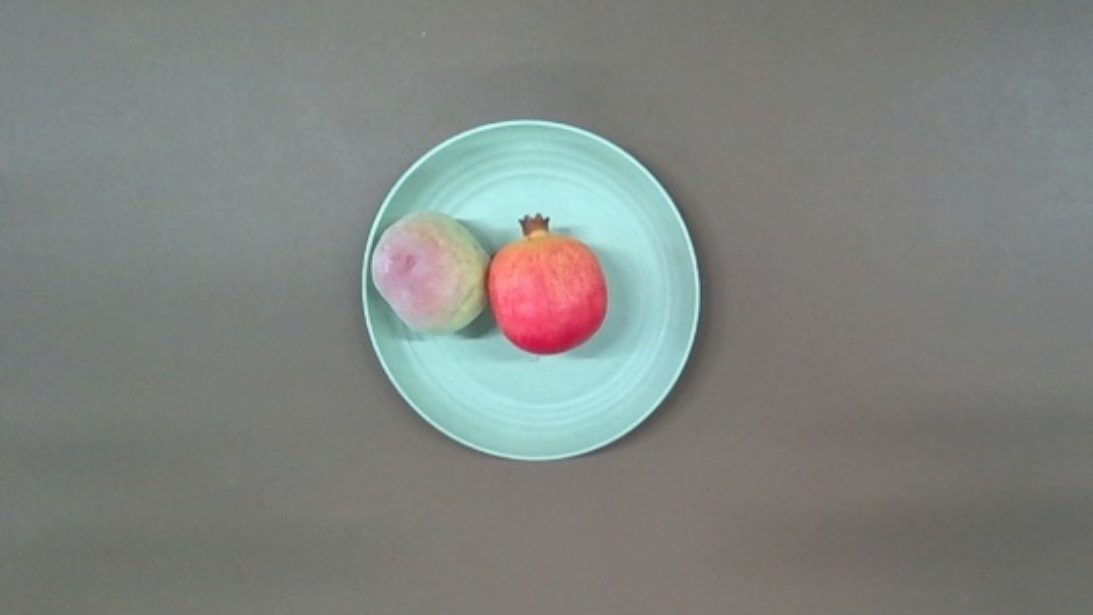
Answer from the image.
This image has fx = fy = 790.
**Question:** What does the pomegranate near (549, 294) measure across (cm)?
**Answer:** 7.9 cm

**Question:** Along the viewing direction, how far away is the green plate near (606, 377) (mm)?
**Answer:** 552 mm

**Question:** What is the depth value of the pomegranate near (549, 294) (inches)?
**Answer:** 18.7 in

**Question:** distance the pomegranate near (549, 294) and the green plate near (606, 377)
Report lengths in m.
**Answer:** 0.095 m

